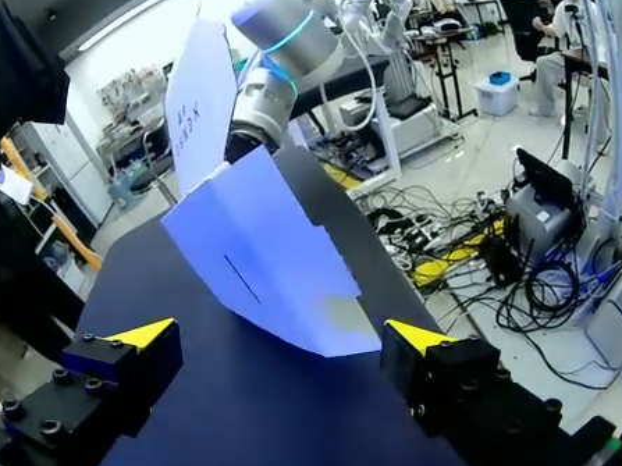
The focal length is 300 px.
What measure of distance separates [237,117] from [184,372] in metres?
0.374

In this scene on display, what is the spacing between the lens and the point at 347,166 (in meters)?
1.975

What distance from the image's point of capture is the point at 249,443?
25.5 cm

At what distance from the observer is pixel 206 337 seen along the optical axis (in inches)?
15.31

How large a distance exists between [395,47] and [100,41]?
15.511 ft

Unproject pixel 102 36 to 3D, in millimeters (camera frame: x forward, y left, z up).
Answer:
(3071, 3328, 3208)

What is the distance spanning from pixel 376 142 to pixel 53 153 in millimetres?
4008

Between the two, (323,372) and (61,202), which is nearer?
(323,372)

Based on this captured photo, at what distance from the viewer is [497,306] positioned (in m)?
0.877

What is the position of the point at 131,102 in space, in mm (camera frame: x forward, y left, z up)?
(3895, 2966, 2188)

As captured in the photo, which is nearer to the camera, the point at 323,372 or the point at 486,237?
the point at 323,372

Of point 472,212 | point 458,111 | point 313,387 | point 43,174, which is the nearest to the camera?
point 313,387

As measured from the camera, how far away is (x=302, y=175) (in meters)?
0.640

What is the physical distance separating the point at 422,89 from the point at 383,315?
206.5 cm

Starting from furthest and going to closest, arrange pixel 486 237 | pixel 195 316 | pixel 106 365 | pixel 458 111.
pixel 458 111 > pixel 486 237 > pixel 195 316 > pixel 106 365

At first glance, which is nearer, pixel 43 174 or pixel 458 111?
pixel 458 111

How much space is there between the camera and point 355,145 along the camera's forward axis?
2095mm

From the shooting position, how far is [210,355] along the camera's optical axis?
0.362m

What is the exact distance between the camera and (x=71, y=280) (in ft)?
7.264

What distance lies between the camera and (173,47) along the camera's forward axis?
3672 mm

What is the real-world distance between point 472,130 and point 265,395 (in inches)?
89.24

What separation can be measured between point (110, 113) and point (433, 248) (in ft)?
17.042

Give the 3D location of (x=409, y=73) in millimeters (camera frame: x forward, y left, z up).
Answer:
(1748, -713, 1094)
